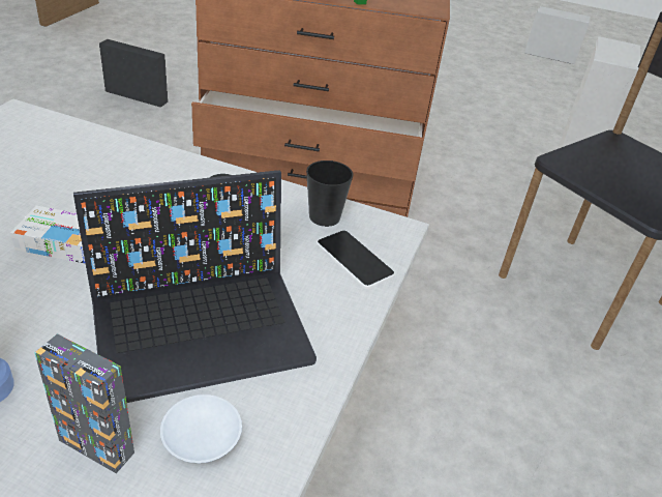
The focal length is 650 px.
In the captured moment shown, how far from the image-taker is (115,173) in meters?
1.348

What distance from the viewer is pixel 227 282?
3.622 feet

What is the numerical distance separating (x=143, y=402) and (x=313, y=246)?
0.448 metres

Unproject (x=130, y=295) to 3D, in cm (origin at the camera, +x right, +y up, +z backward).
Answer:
(-32.9, -7.7, -105.6)

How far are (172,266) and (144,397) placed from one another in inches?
9.16

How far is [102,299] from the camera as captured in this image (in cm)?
104.2

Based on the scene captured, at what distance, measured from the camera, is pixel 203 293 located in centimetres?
107.7

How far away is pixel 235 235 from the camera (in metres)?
1.068

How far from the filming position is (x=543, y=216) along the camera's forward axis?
2544 millimetres

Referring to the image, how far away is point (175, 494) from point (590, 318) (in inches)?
65.55

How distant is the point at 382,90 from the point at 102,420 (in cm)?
144.8

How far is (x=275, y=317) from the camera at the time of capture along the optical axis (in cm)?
104.9

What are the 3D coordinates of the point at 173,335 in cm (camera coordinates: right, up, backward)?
(-24.4, -13.5, -99.5)

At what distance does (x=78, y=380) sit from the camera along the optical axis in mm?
728

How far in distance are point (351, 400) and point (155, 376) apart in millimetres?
909

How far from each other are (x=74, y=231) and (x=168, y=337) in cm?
29.1

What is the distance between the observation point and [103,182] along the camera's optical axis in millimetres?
1318

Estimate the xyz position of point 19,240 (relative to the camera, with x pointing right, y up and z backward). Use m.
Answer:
(-0.544, 0.014, -1.115)
